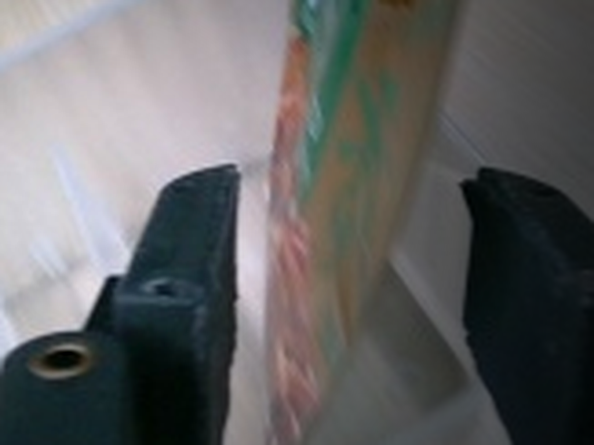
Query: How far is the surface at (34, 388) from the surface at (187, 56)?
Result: About 0.203 m apart.
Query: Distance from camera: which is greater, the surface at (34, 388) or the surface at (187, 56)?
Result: The surface at (187, 56) is more distant.
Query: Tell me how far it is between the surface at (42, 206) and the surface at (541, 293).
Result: Best guess: 0.221 m.
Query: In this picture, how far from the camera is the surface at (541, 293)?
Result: 0.082 m, roughly.
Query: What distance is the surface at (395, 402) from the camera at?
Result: I'd say 0.252 m.
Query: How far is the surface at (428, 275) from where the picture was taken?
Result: Depth: 0.261 m.
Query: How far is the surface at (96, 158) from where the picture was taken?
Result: Looks like 0.268 m.
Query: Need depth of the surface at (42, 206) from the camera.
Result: 0.271 m.
